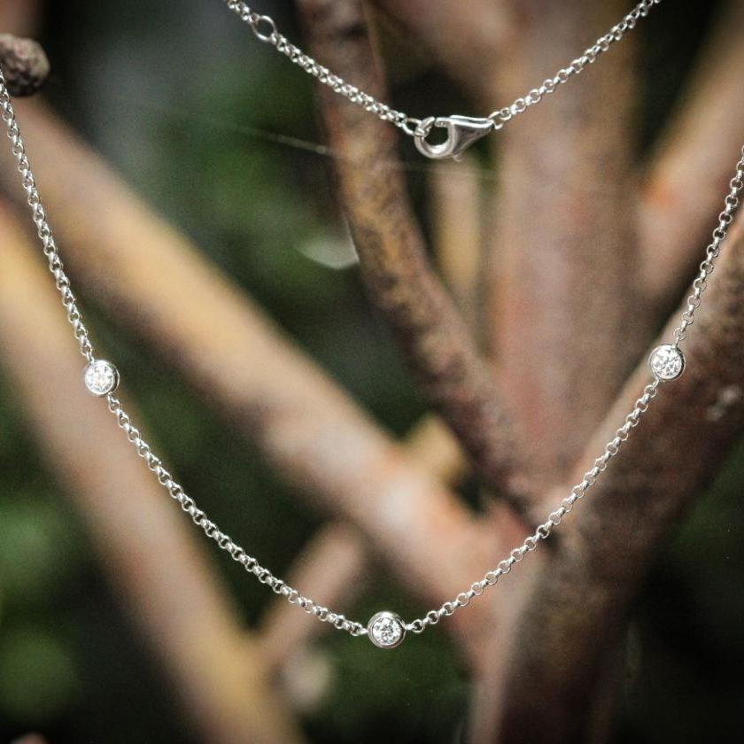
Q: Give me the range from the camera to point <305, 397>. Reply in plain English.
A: 8.6 inches.
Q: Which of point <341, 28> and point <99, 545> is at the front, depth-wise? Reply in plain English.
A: Point <341, 28> is the nearer one.
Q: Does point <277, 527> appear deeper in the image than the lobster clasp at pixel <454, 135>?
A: yes
